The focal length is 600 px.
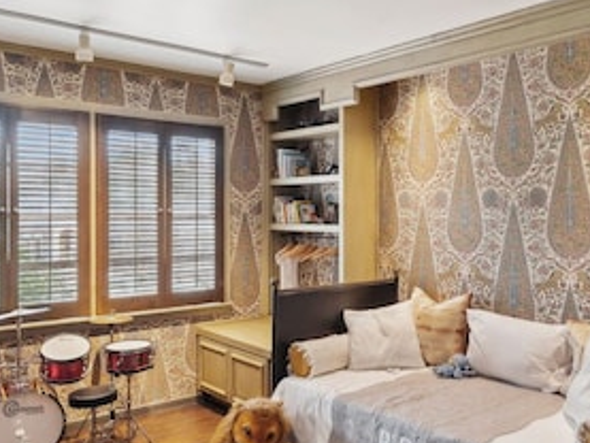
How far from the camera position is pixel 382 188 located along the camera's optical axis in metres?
4.37

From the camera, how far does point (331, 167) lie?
470 cm

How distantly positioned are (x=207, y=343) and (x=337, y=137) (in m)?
1.82

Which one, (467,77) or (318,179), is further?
(318,179)

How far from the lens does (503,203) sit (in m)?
3.49

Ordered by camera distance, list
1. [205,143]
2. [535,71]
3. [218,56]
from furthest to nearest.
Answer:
[205,143] > [218,56] > [535,71]

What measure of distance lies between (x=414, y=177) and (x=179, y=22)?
1.81 m

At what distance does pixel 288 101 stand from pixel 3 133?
1.93m

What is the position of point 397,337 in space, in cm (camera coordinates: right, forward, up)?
(63, 355, -70)

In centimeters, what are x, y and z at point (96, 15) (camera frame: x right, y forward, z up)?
(-103, 338, 110)

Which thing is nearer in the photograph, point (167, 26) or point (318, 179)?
point (167, 26)

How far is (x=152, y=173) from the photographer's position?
4.59 metres

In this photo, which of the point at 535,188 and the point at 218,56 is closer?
the point at 535,188

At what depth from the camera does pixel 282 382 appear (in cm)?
354

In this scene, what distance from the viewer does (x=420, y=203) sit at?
4.08m

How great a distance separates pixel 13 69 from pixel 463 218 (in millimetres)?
3000

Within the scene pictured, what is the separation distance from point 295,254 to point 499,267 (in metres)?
1.77

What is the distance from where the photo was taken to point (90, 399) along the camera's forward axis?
3.70m

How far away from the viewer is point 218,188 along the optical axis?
489cm

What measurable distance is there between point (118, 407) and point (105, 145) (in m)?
1.83

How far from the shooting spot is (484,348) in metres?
3.24

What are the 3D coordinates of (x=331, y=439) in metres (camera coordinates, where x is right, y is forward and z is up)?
(0.21, 3.12, -1.13)

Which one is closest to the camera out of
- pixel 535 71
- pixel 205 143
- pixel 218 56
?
pixel 535 71
